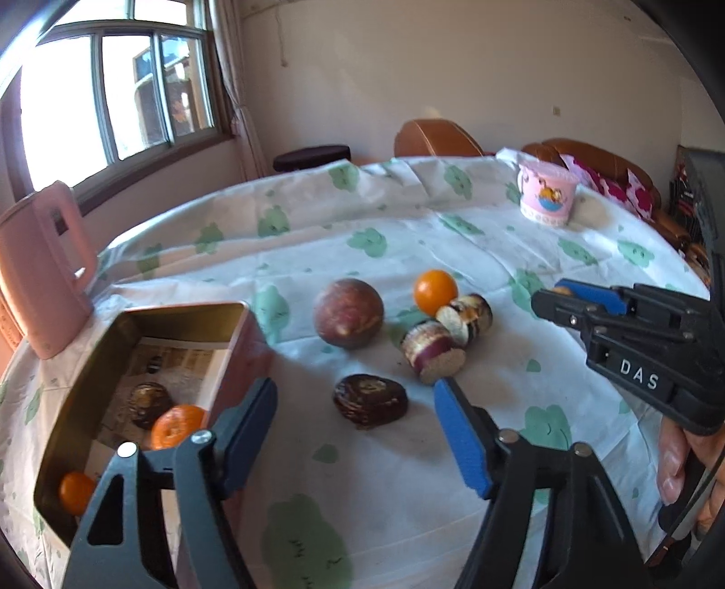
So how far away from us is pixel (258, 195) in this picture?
13.7 in, roughly.

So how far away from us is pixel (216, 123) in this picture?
62.4 in, roughly.

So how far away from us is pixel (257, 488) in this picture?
4.8 in, roughly.

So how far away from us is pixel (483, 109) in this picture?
69.0 in, roughly.

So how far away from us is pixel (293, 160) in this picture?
68.2 in, roughly.

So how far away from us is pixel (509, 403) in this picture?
5.8 in, roughly.

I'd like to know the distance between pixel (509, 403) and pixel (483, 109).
It comes to 103.3 in.

